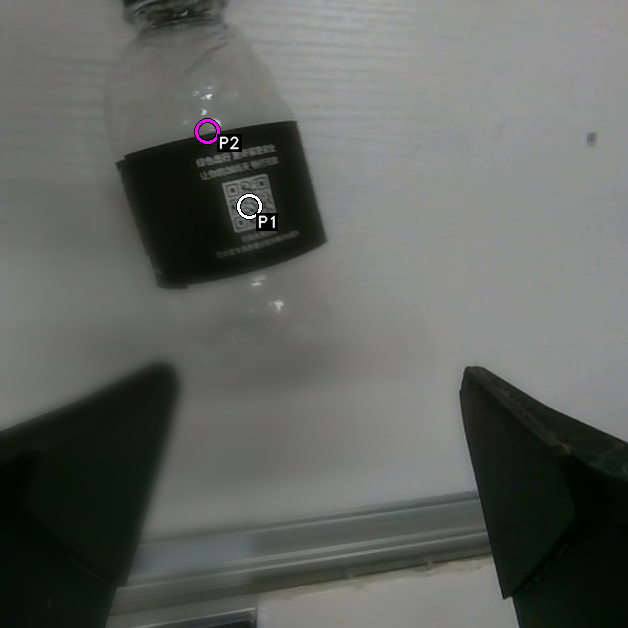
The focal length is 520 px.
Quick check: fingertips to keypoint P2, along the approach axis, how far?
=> Roughly 5.4 centimetres
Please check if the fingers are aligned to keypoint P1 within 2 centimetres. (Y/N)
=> N
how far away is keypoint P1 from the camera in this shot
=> Roughly 15.4 centimetres
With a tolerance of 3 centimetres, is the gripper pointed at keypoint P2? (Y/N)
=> N
